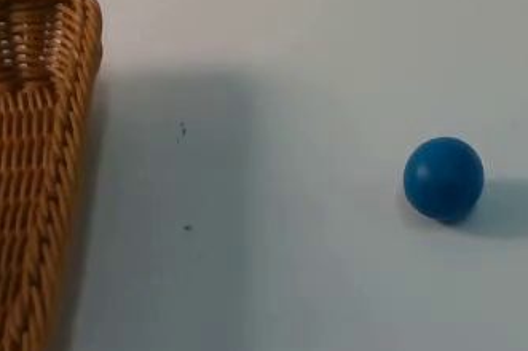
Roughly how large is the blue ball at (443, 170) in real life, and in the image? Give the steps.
Actual size ~ 4.5 cm
Endpoints: (443, 138), (443, 222)
Size in the image = 222 - 138 = 84 px
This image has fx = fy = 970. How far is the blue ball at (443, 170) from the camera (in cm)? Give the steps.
Distance = focal length * actual size / size in the image = 970 * 4.5 / 84 = 52.0 cm
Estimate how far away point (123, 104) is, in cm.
59.7
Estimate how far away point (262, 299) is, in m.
0.496
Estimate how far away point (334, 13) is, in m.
0.653
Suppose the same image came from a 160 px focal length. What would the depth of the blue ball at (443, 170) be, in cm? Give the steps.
Distance = focal length * actual size / size in the image = 160 * 4.5 / 84 = 8.6 cm
